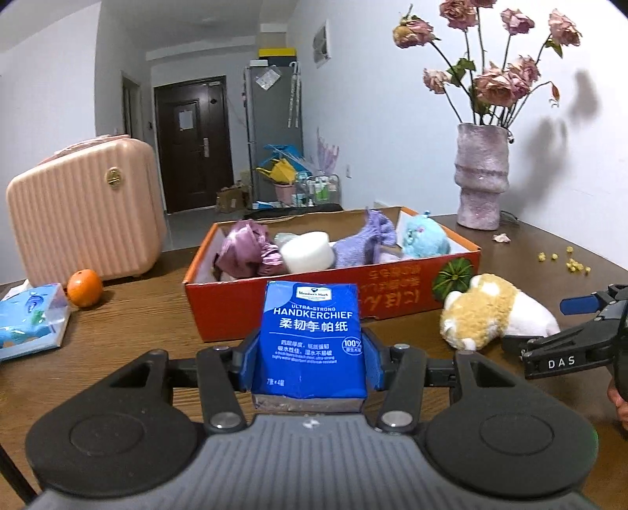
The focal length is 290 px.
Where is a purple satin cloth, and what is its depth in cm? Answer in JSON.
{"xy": [247, 254], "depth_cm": 32.3}
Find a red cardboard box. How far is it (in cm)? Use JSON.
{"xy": [404, 287], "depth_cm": 30.3}
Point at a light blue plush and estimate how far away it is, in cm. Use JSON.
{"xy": [426, 239], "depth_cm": 36.4}
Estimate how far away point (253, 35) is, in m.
3.377
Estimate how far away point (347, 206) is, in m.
2.018
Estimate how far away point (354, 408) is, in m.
0.118
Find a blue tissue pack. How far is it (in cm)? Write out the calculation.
Location: (310, 355)
Edge pixels: (258, 339), (361, 343)
Size in pixels = sqrt((361 - 258)^2 + (343 - 339)^2) = 103 px
Actual size: about 4.9 cm
Distance from the camera = focal length * actual size / size in pixels = 290 * 4.9 / 103 = 13.8 cm
